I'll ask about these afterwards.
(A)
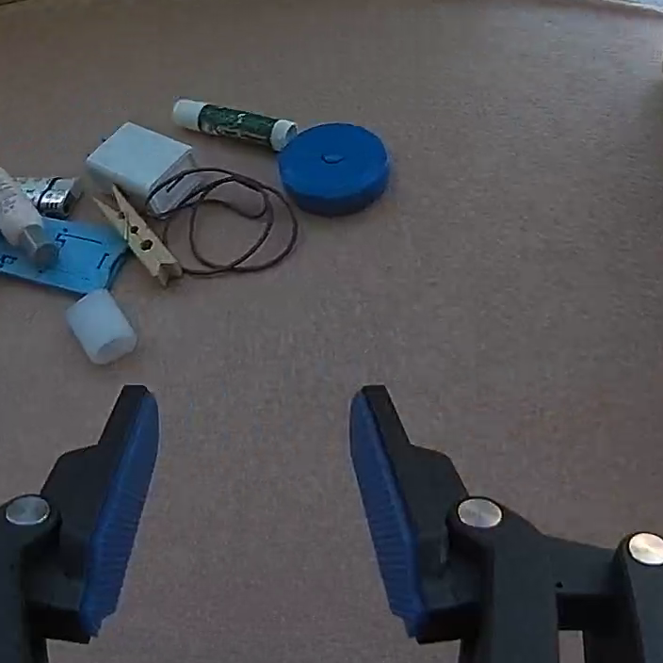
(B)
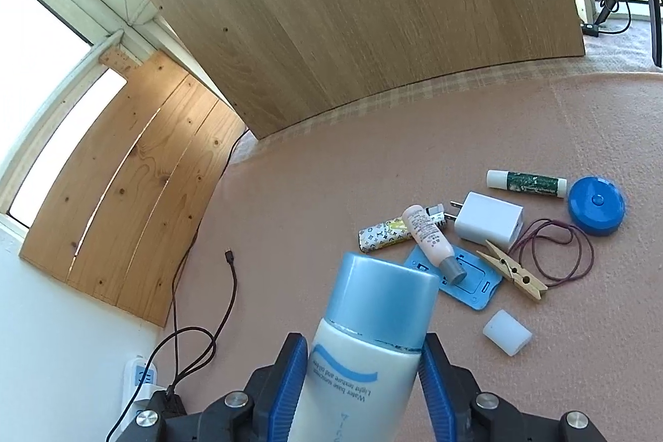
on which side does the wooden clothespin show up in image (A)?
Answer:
left
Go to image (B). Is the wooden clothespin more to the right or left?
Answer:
right
